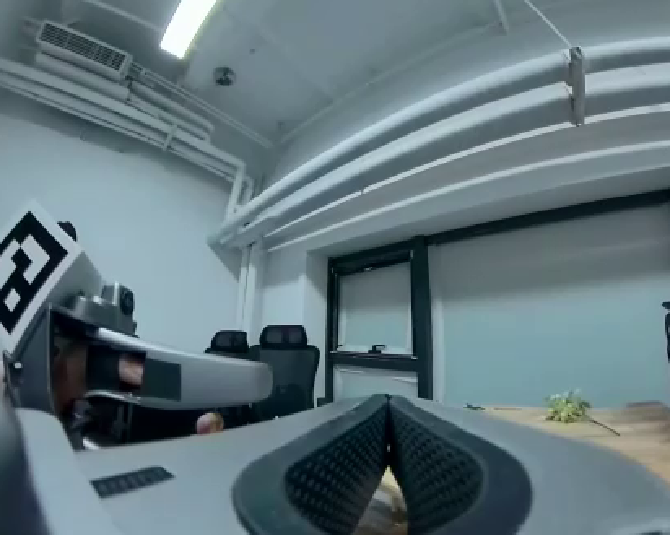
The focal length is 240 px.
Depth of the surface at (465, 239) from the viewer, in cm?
148.2 cm.
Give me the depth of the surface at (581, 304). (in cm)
88.9 cm.
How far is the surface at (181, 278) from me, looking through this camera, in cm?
234.6 cm.
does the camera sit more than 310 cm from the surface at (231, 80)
No.
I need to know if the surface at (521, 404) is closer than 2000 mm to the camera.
Yes.
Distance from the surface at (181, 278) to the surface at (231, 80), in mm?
1835 mm.
